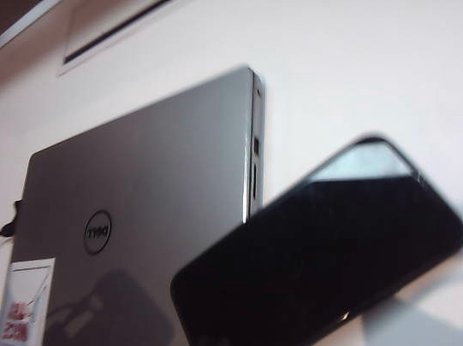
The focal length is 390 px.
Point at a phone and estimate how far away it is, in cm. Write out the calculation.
Position in the image: (362, 226)
Edges: (190, 342), (427, 181)
Size in pixels = √((427 - 190)² + (342 - 181)²) = 287 px
Actual size ≈ 16.2 cm
Distance = focal length · actual size / size in pixels = 390 · 16.2 / 287 = 22.0 cm
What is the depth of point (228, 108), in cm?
28.8
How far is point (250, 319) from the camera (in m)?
0.218
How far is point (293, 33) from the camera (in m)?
0.302
